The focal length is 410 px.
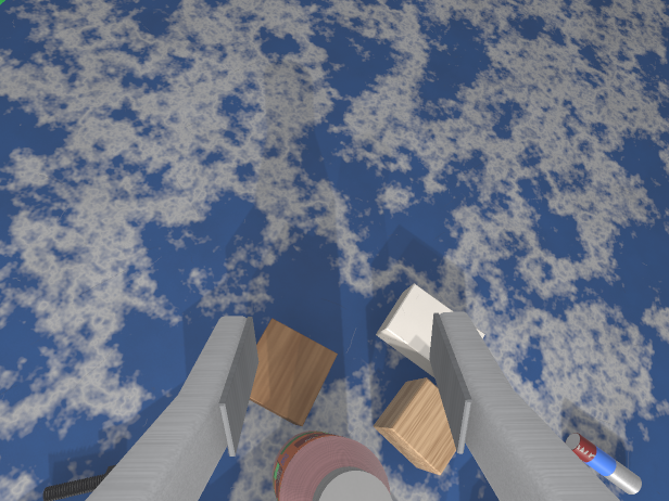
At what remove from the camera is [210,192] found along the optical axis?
1.030 ft

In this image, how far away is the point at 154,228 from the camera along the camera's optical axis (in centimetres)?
29.6

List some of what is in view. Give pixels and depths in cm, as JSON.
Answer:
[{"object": "battery", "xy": [604, 463], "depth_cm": 28.1}, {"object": "bottle", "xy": [329, 476], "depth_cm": 16.1}, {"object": "box", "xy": [413, 325], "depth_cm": 27.9}, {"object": "cube", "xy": [289, 372], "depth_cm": 23.4}, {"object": "bolt", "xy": [74, 487], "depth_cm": 22.5}]

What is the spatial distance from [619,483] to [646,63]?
45.5cm

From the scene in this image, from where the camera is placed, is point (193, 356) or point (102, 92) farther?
point (102, 92)

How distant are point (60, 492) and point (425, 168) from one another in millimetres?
337

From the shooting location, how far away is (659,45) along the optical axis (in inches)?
19.51

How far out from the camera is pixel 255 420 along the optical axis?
0.262m

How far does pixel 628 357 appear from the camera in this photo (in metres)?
0.331

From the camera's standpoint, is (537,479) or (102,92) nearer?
(537,479)

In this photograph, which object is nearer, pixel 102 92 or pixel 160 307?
pixel 160 307

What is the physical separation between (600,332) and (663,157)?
222mm

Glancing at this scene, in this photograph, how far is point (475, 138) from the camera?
385 millimetres

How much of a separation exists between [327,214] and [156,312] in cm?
14.3

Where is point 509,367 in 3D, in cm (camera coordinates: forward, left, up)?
(30.9, -13.2, -8.8)

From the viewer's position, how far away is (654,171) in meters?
0.415

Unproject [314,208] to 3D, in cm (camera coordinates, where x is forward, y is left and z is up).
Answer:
(32.6, 1.6, 3.3)

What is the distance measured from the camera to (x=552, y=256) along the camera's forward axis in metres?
0.353
